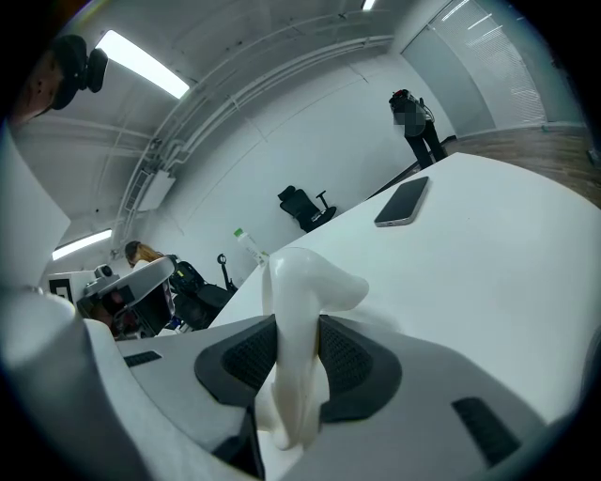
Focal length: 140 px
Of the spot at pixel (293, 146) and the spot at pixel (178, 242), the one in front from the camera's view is the spot at pixel (293, 146).
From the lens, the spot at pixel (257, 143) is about 218cm away.
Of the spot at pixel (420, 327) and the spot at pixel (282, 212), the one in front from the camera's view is the spot at pixel (420, 327).
